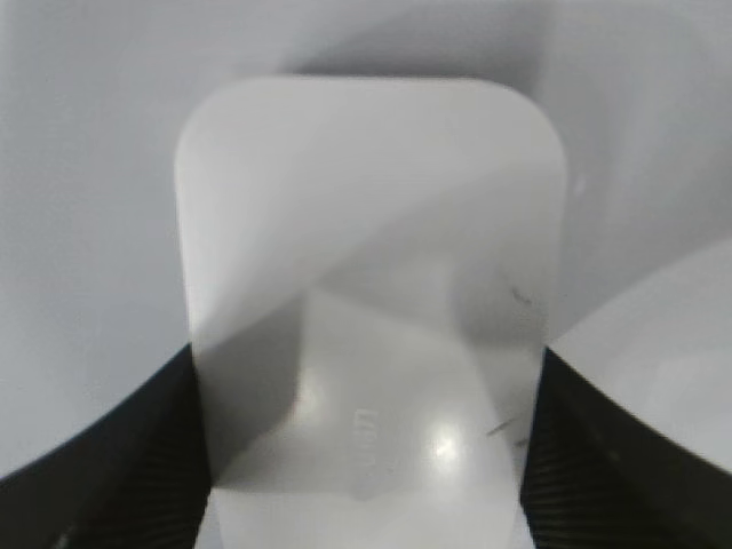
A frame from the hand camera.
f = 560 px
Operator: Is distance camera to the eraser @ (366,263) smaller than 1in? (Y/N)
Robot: N
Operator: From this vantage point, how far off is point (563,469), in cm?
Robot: 8.7cm
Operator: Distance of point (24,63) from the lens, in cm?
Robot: 10.3cm
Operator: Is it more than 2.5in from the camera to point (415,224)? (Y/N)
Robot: Y
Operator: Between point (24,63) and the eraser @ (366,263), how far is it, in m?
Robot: 0.074m
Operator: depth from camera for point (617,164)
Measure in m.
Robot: 0.109m
